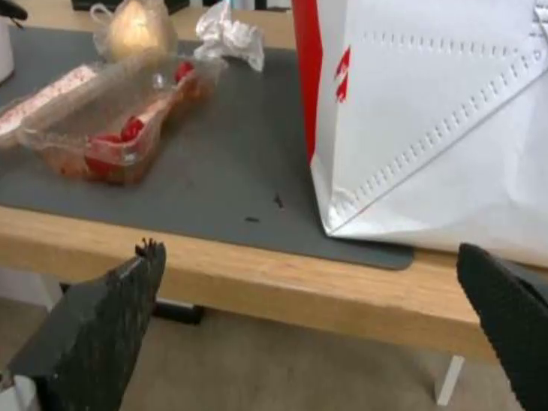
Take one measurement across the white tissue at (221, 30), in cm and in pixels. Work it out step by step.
Physical size ≈ 9.5 cm
Opposite edges: (196, 25), (263, 39)
Size in pixels = sqrt((263 - 196)^2 + (39 - 25)^2) = 68 px
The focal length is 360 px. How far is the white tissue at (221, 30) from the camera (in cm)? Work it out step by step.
Depth = focal length * physical size / size in pixels = 360 * 9.5 / 68 = 50.3 cm
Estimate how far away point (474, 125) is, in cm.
19.3
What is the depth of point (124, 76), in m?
0.371
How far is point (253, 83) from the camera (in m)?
0.458
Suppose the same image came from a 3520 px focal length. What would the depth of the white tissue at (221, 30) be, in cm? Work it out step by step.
Depth = focal length * physical size / size in pixels = 3520 * 9.5 / 68 = 491.8 cm
